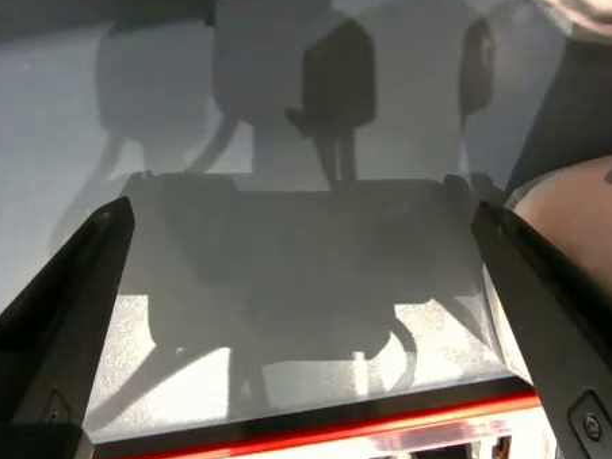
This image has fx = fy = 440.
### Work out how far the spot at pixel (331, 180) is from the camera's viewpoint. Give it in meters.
Roughly 0.146 meters.

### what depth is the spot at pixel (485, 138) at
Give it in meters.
Roughly 0.150 meters.

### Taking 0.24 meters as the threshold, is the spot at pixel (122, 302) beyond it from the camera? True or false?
False.

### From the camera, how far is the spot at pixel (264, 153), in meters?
Roughly 0.143 meters.

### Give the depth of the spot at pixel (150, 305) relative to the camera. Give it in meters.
Roughly 0.142 meters.

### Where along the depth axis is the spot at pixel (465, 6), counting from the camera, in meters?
Roughly 0.147 meters.

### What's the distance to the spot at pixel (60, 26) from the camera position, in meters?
Roughly 0.133 meters.

